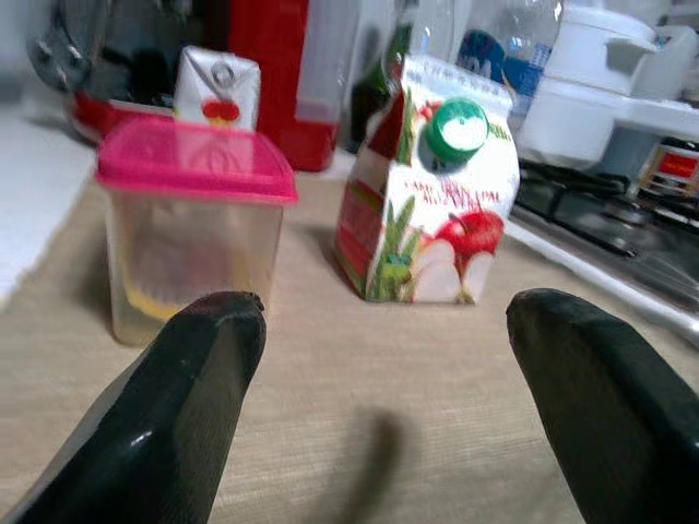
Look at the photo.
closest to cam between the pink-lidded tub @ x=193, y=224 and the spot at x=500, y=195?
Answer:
The pink-lidded tub @ x=193, y=224
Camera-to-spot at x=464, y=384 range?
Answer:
17 cm
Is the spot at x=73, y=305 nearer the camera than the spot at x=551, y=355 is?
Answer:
No
